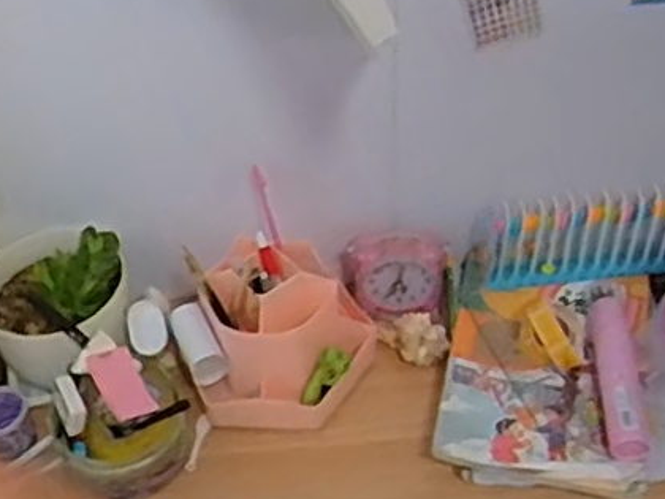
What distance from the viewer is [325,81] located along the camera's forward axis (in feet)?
2.690

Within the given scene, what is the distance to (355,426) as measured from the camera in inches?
36.10

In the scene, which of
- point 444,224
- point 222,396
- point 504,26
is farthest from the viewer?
point 444,224

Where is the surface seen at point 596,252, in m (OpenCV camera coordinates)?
(0.268, 0.003, 0.987)

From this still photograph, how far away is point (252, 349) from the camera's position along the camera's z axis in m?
0.884

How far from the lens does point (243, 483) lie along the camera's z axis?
2.907 feet

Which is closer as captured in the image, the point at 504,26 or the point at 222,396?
the point at 504,26

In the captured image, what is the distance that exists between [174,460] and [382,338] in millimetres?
237

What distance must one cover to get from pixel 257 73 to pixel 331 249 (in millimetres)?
202

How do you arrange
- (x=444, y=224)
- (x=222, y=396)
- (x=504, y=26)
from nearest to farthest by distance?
(x=504, y=26) → (x=222, y=396) → (x=444, y=224)

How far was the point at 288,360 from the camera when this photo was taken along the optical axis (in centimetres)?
89.2

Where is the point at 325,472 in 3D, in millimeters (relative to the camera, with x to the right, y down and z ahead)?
(-6, 199, 868)

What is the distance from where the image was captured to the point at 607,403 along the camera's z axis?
870mm

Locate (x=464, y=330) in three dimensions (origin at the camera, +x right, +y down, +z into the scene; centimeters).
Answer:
(12.8, 7.8, 94.1)

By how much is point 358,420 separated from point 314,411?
5.3 cm

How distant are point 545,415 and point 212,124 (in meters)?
0.405

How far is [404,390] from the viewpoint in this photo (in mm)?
937

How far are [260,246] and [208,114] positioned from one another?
0.130 metres

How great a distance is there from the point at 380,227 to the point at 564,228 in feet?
0.614

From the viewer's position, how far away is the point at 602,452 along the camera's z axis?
848 millimetres

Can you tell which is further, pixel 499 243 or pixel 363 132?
pixel 499 243

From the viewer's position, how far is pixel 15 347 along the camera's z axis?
89.6 centimetres

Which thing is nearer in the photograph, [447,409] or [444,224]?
[447,409]
